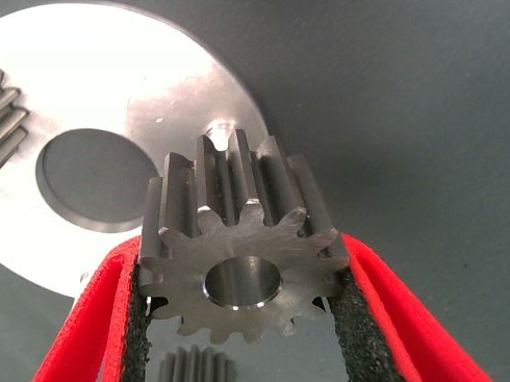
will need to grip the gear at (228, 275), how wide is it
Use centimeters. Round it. ~4 cm.
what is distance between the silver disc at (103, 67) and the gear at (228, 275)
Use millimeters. ~82 mm.
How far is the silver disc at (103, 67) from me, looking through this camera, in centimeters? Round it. ~14 cm.
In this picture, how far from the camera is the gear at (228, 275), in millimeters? ~89 mm.
